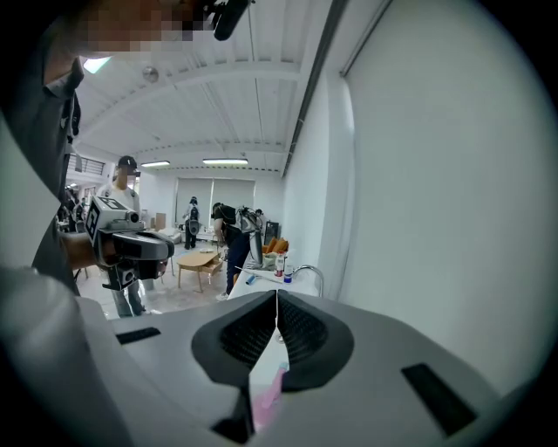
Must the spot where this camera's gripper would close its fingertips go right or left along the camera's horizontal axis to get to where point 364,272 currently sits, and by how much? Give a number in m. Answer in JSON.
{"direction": "right", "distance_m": 0.451}

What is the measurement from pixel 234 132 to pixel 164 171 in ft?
11.86

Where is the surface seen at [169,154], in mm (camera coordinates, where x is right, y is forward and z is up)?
(-2875, 2622, 1775)

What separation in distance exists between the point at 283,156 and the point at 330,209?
103.50 inches

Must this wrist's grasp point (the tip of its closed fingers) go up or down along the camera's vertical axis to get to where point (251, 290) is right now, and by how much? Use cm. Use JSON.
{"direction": "down", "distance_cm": 37.6}

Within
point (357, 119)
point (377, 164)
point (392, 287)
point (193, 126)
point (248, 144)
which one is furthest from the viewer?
point (248, 144)

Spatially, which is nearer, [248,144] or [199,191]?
[248,144]

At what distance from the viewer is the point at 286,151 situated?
2628 mm

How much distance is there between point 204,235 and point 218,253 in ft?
8.02

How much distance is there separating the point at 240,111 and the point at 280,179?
2.48 m

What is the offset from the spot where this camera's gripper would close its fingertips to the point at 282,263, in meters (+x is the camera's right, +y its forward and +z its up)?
(0.025, 0.793, -0.231)

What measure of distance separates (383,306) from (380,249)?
25.7cm

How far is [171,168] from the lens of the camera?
12.368ft

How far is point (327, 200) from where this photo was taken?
0.78 m

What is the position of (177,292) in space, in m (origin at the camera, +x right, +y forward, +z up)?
(-1.453, 1.468, -0.986)

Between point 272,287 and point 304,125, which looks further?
point 304,125

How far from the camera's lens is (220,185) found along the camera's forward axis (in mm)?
3966

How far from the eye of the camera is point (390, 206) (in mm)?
472

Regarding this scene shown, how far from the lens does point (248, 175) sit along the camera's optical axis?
3986 mm

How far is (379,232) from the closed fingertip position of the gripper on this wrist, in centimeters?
63.4

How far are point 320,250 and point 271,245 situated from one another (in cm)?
162.3

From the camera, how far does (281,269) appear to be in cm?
90.9

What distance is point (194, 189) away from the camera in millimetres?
3934

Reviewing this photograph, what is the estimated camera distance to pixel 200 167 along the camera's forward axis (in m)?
3.87

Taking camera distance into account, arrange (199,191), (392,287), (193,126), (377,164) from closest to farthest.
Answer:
1. (392,287)
2. (377,164)
3. (193,126)
4. (199,191)

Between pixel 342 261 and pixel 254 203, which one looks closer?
pixel 342 261

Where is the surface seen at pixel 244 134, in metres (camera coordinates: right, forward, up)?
(-0.721, 2.370, 1.832)
